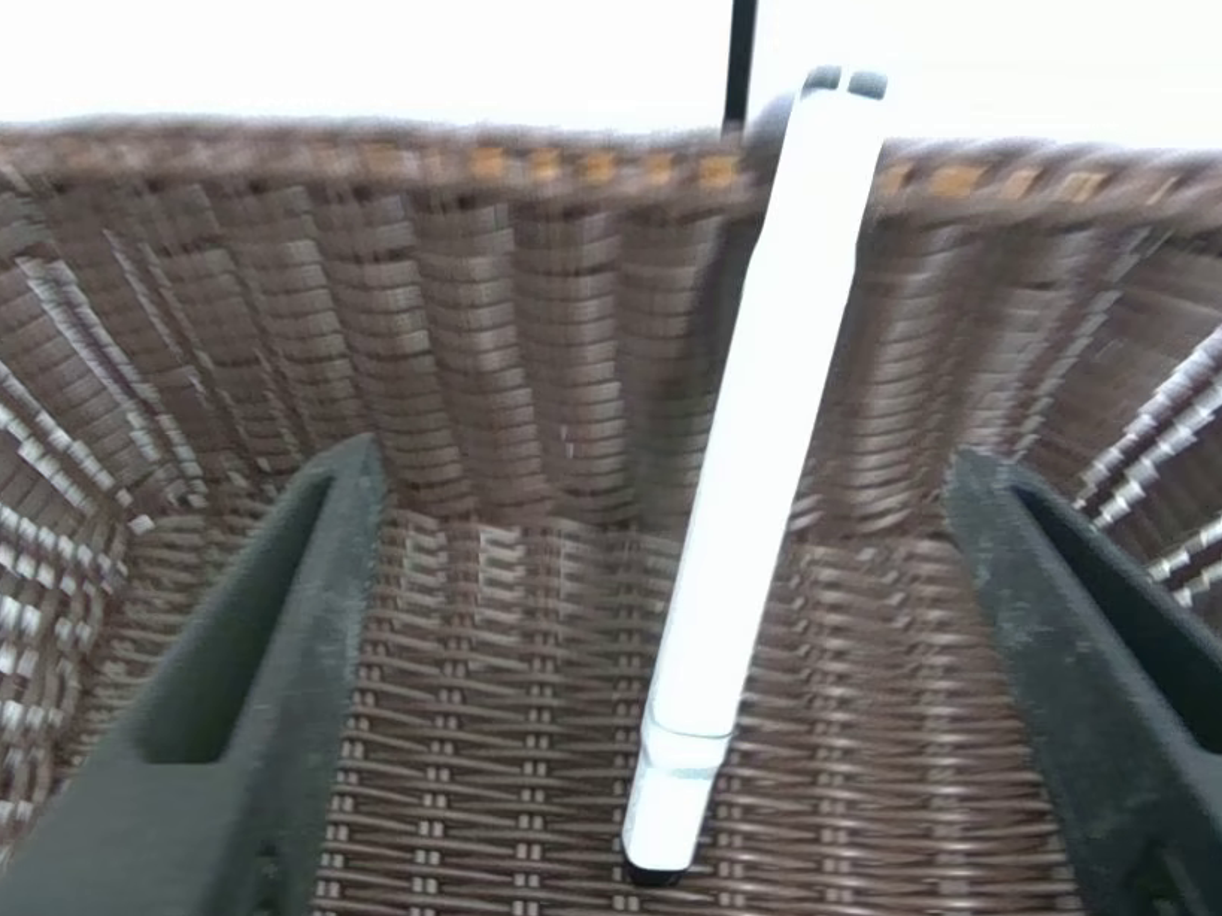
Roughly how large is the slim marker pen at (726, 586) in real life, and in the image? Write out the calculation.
True size: about 15.5 cm
Edges: (657, 883), (846, 73)
Size in the image = sqrt((846 - 657)^2 + (883 - 73)^2) = 832 px
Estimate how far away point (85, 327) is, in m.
0.21
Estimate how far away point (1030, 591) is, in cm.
10.9
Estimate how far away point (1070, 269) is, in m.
0.18
